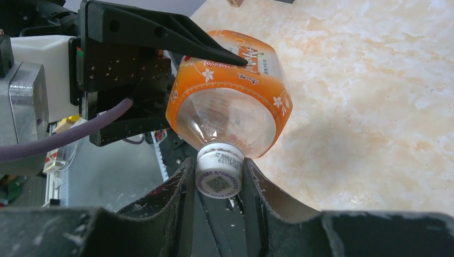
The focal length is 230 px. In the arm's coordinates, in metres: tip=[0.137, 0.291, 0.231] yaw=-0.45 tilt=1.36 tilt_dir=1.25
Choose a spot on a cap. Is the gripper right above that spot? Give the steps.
Cap: pixel (218, 174)
Going straight down, the gripper lands at: (220, 161)
Offset right in the picture ~ 0.007 m
Offset up in the picture ~ -0.013 m
Picture right, in the arm's axes = (cos(yaw), sin(yaw)) = (cos(-0.45), sin(-0.45)) = (0.900, -0.435)
Picture up, in the arm's axes = (-sin(yaw), cos(yaw)) = (0.435, 0.900)
Move = offset right * picture right + offset up * picture up = 0.007 * (0.900, -0.435) + (-0.013) * (0.435, 0.900) = (0.001, -0.015) m
New position = tip + move = (0.137, 0.291) + (0.001, -0.015) = (0.138, 0.276) m
Length of the move = sqrt(0.001**2 + (-0.015)**2) = 0.015 m
Lined up (within 0.02 m)? 0.015 < 0.02, so yes
